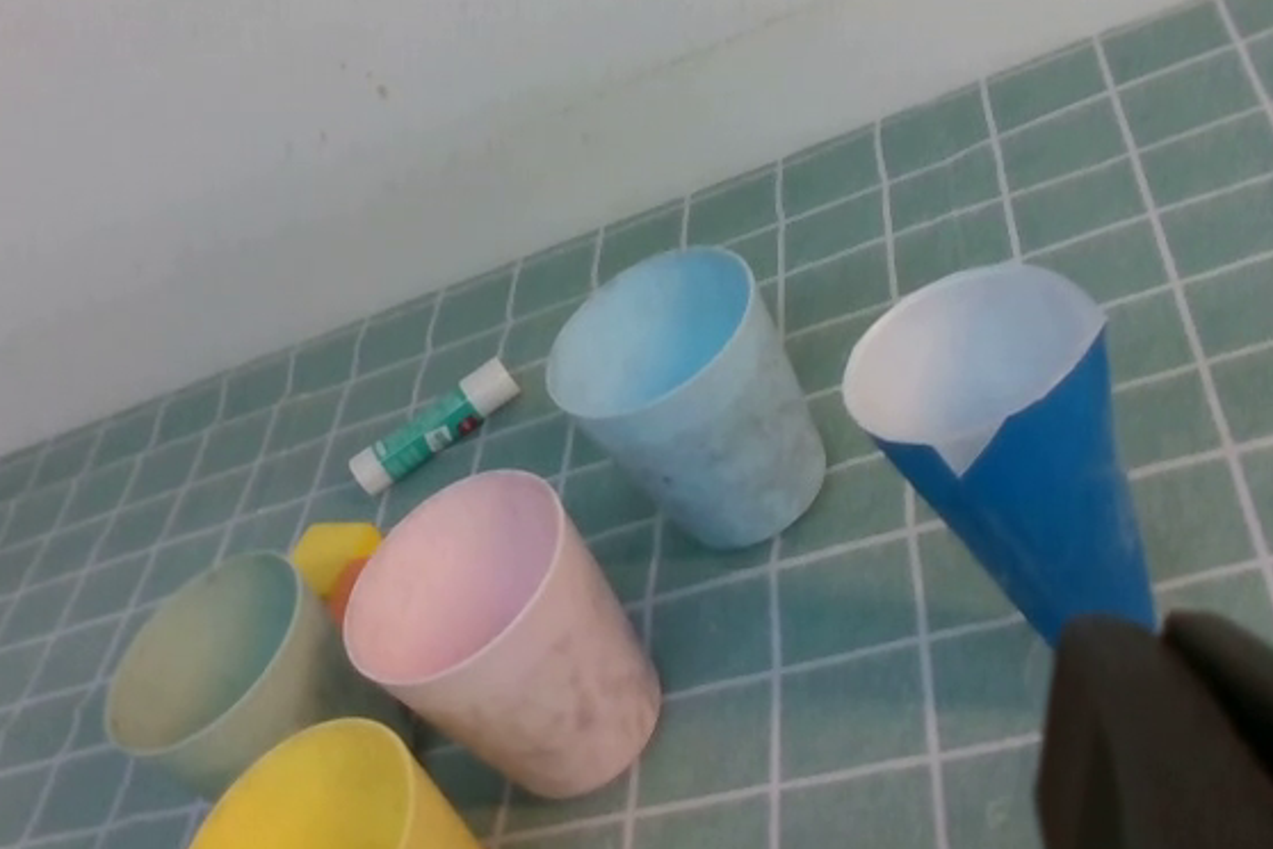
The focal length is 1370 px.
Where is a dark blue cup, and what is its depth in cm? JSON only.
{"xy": [1016, 448], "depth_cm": 29.9}
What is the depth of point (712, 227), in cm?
66.0
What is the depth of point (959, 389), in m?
0.344
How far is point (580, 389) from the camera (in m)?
0.490
